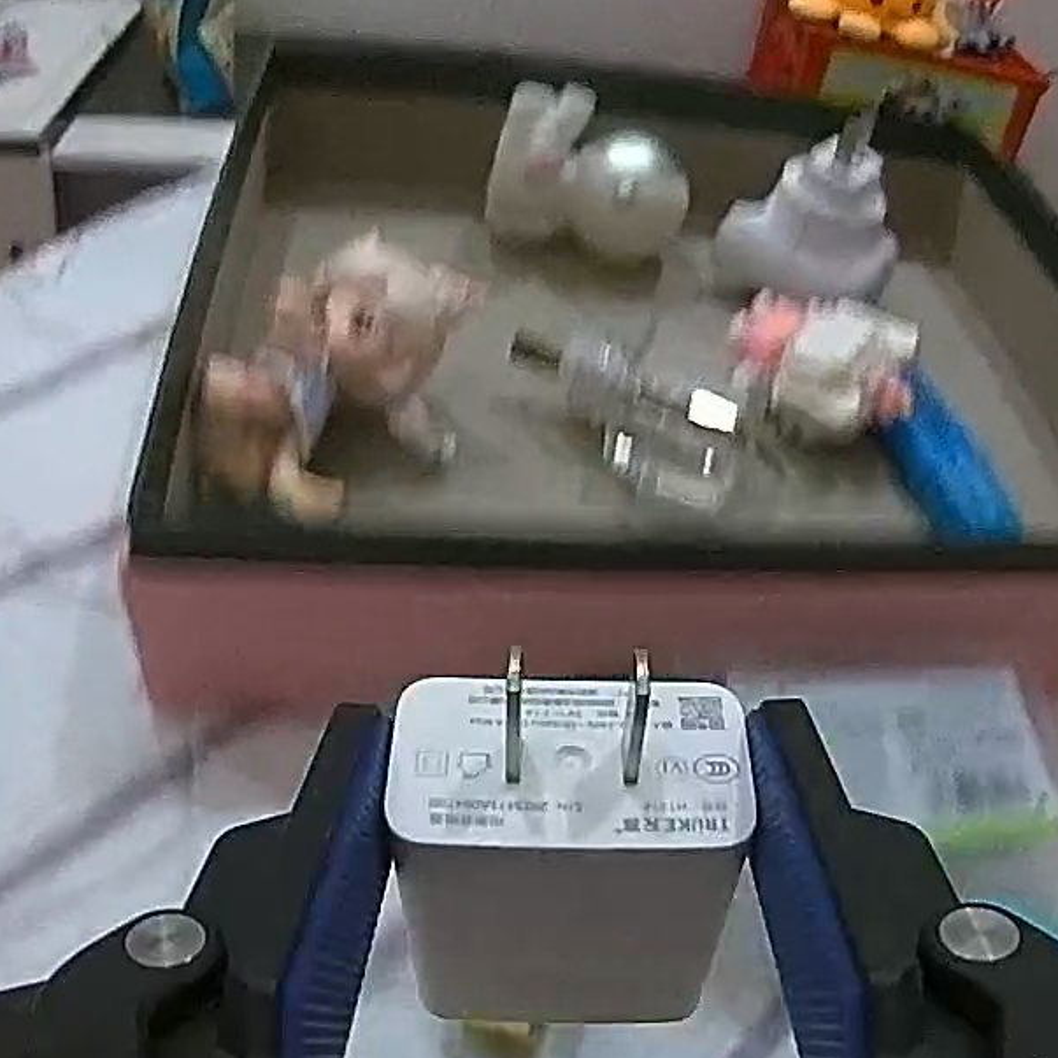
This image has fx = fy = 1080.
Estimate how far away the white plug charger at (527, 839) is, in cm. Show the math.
True size ≈ 3.3 cm
Endpoints: (392, 834), (746, 849)
Apparent size = sqrt((746 - 392)^2 + (849 - 834)^2) = 354 px
Depth = focal length * true size / apparent size = 1080 * 3.3 / 354 = 10.1 cm
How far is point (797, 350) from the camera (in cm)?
30.6
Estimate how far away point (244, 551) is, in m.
0.195
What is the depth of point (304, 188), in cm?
37.7
